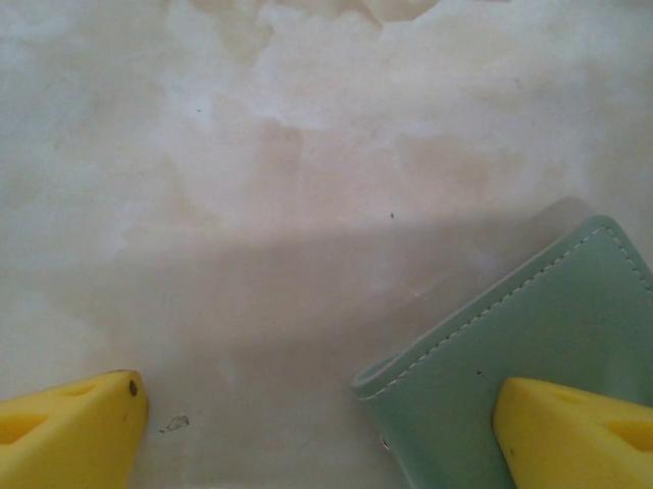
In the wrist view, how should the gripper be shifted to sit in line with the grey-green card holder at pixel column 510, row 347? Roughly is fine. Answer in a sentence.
Translate 4 cm right and 1 cm up.

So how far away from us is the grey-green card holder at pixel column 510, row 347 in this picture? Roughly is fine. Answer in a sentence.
It's roughly 9 cm from the lens.

